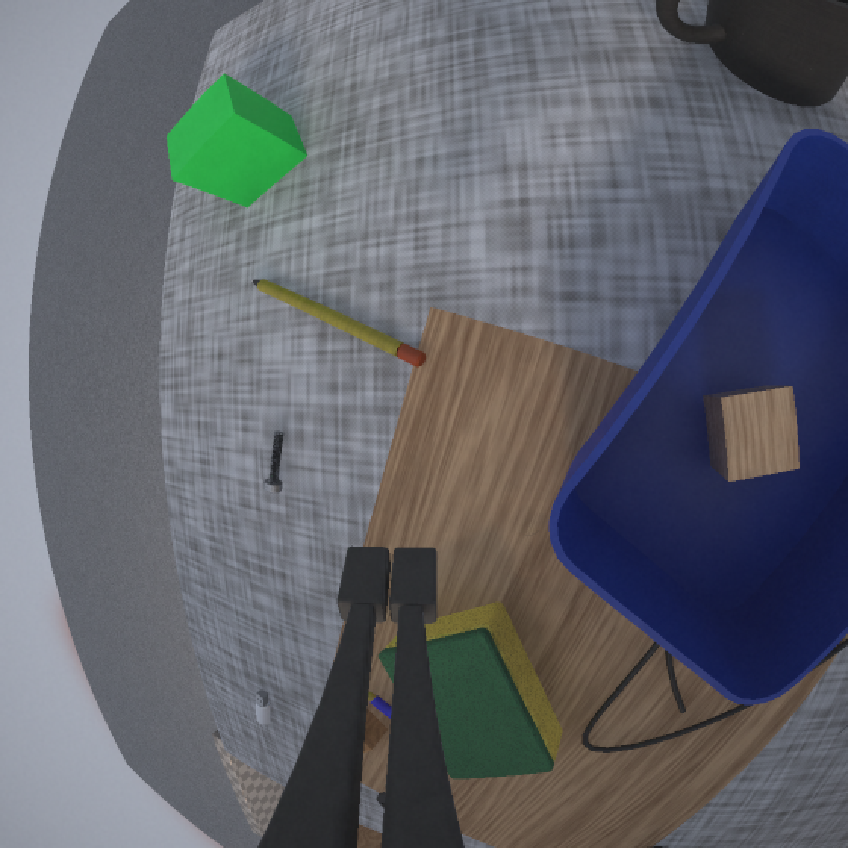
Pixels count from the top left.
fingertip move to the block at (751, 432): 121 mm to the right, 20 mm up and 29 mm forward
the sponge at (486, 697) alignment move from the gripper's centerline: 37 mm to the right and 111 mm down
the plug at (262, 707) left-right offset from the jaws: 121 mm to the left
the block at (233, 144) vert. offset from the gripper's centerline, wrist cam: 126 mm up
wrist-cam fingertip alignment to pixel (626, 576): 78 mm to the right and 29 mm down
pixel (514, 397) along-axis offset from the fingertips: 94 mm
